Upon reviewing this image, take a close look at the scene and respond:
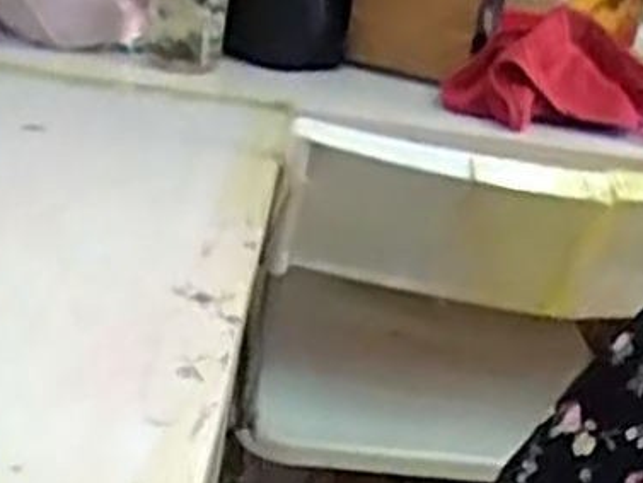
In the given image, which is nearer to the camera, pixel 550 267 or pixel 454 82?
pixel 550 267

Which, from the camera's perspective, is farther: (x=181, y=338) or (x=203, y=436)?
(x=181, y=338)

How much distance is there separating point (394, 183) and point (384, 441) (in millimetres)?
359

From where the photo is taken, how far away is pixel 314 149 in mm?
847

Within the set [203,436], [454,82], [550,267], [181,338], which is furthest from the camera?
[454,82]

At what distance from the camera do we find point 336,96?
1058 millimetres

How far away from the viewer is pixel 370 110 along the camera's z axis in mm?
1049

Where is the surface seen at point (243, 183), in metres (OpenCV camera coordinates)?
(-0.055, -0.040, 0.798)

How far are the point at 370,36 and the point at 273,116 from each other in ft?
0.51

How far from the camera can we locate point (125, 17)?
1.05 metres

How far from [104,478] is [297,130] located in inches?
16.86

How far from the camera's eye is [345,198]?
88.3 cm

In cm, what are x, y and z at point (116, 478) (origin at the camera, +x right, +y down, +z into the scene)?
(-8.2, 9.6, 45.8)

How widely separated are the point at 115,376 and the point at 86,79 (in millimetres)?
527

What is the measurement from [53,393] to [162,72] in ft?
1.81

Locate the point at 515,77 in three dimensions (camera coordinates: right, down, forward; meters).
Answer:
(0.168, -0.142, 1.025)

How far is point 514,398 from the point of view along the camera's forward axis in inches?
48.08

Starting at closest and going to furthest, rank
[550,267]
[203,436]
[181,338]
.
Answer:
[203,436], [181,338], [550,267]

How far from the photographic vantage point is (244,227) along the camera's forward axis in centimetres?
72.9

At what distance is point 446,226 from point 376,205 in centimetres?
5.8

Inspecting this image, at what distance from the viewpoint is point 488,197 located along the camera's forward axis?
885mm

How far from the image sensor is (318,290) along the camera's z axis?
48.54 inches
